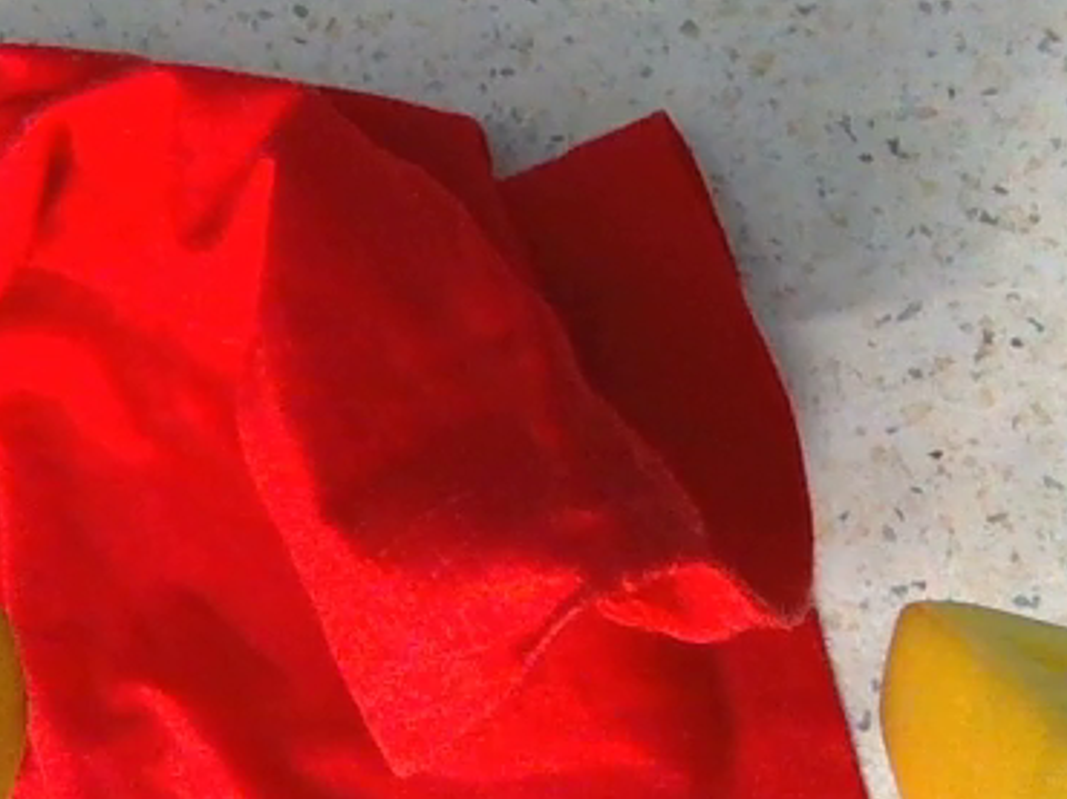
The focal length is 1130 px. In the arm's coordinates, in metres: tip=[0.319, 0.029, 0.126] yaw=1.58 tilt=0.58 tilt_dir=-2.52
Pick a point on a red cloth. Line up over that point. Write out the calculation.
Red cloth: pixel (361, 465)
Going straight down, the gripper lands at: (531, 586)
Gap right in the image ≈ -0.024 m
Gap up in the image ≈ 0.008 m
Image right, in the arm's axes = (cos(yaw), sin(yaw)) = (cos(1.58), sin(1.58)) = (-0.009, 1.000)
Image up, in the arm's axes = (-sin(yaw), cos(yaw)) = (-1.000, -0.009)
Move = gap right × image right + gap up × image up = -0.024 × (-0.009, 1.000) + 0.008 × (-1.000, -0.009) = (-0.008, -0.024) m
Target = tip + move = (0.319, 0.029) + (-0.008, -0.024) = (0.311, 0.005) m
Distance to move = √((-0.008)² + (-0.024)²) = 0.025 m
Already lined up (within 0.02 m)? 0.025 ≥ 0.02, so no
